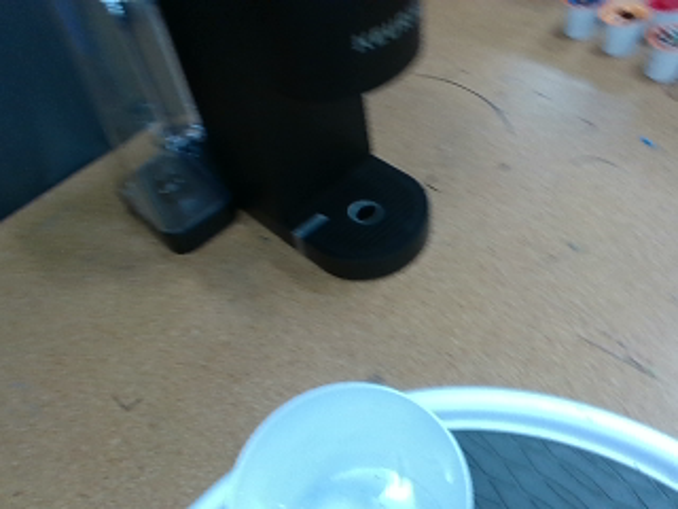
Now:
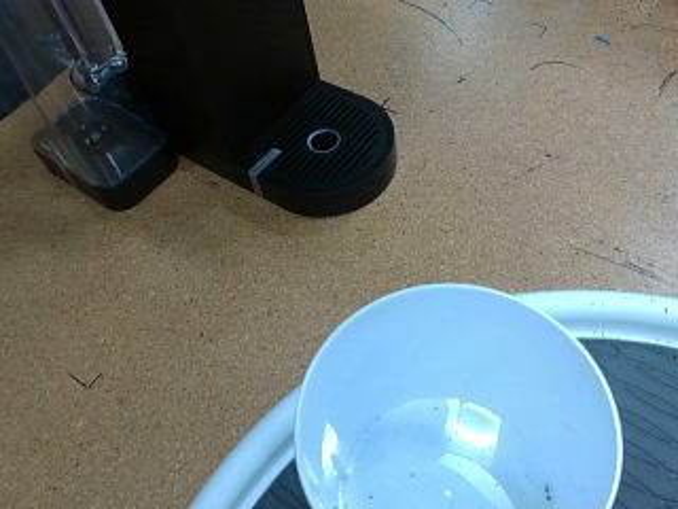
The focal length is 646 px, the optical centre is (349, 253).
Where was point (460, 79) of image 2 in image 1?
[503, 166]
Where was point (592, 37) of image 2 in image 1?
[637, 138]
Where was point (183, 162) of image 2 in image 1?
[241, 215]
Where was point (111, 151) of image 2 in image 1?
[180, 202]
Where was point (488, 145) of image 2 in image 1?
[517, 230]
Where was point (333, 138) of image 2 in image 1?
[372, 210]
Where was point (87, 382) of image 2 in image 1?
[126, 405]
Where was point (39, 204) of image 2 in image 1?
[113, 240]
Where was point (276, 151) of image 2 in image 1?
[320, 216]
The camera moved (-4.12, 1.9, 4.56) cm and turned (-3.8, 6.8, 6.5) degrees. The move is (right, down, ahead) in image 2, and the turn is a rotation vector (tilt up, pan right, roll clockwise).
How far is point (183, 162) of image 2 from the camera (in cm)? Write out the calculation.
Match in image 1: (241, 215)
Lens distortion: small
Without the rotation = (241, 215) rotated by (3.8, -6.8, -6.5) degrees = (153, 188)
Disparity in x = 153 − 183 = -30 px
Pixels from centre = 153 − 349 = -196 px
Depth = (focal length × move right − pixels from centre × move ahead) / disparity = (646 × (-4.12) − (-196) × 4.56) / (-30) = (-2661.52 − (-893.76)) / (-30) = -1767.76 / (-30) = 58.9 cm
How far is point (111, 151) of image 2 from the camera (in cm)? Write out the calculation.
Match in image 1: (180, 202)
Lens distortion: small
Without the rotation = (180, 202) rotated by (3.8, -6.8, -6.5) degrees = (86, 181)
Disparity in y = 181 − 151 = 30 px
Pixels from centre = 181 − 253 = -72 px
Depth = (focal length × move down − pixels from centre × move ahead) / disparity = (646 × 1.9 − (-72) × 4.56) / 30 = (1227.4 − (-328.32)) / 30 = 1555.72 / 30 = 51.9 cm
